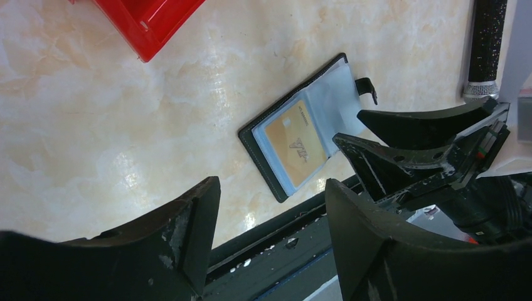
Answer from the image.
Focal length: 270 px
<question>How long is a straight line from the fingertips to the card holder at (x=285, y=137)?</question>
<answer>14 centimetres</answer>
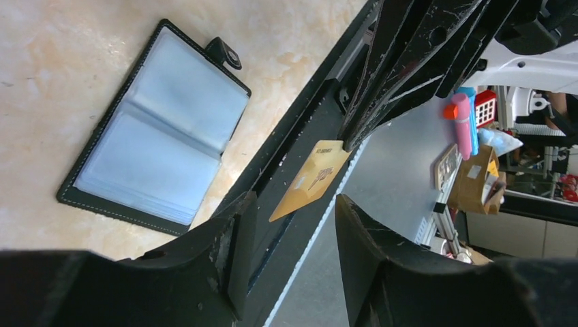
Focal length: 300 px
<question>How long is a straight line from the fingertips to the black card holder at (x=219, y=54)?</question>
<answer>18 centimetres</answer>
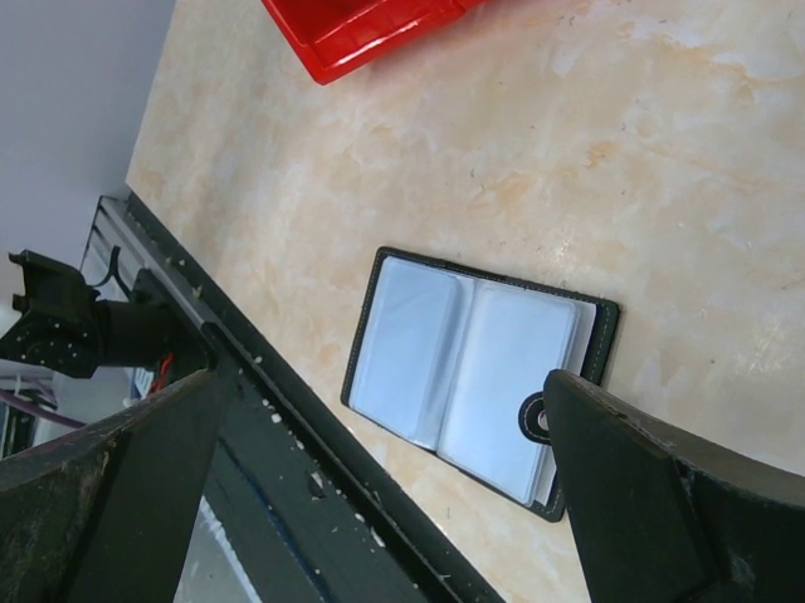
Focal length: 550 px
<question>How long is a straight line from the fingertips to the card holder at (x=468, y=332)?</question>
<answer>14 centimetres</answer>
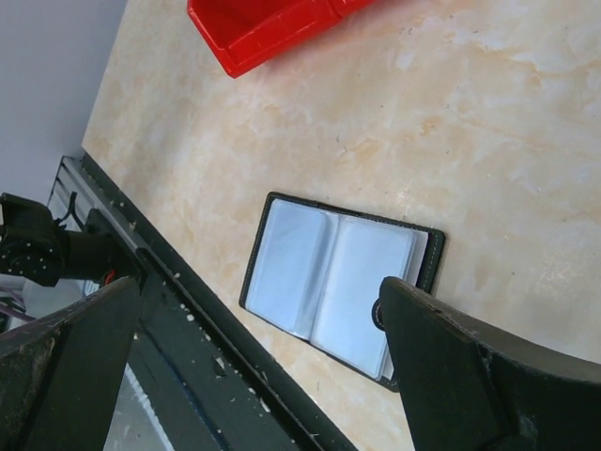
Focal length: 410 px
<question>How long is a straight line from the fingertips to the red bin at (x=268, y=23)?</question>
<answer>25 centimetres</answer>
